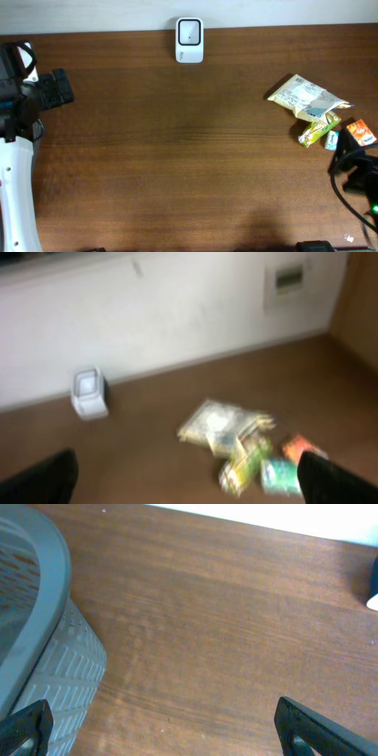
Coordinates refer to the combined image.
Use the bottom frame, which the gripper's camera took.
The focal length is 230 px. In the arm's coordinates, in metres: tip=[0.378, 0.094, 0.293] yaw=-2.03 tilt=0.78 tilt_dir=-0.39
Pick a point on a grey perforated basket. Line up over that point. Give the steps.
Grey perforated basket: at (3, 624)
Spot straight below the gripper: (175, 707)
Error right in the picture ≈ -0.312 m
Error up in the picture ≈ 0.138 m
Picture right, in the arm's axes = (cos(yaw), sin(yaw)) = (cos(-2.03), sin(-2.03)) = (-0.443, -0.896)
Picture up, in the arm's axes = (-sin(yaw), cos(yaw)) = (0.896, -0.443)
Move = error right × picture right + error up × picture up = -0.312 × (-0.443, -0.896) + 0.138 × (0.896, -0.443) = (0.262, 0.218) m
Goal = tip + move = (0.378, 0.094) + (0.262, 0.218) = (0.640, 0.312) m
Length of the move = √(0.262² + 0.218²) = 0.341 m
Lined up before the move (within 0.02 m)? 0.341 ≥ 0.02, so no
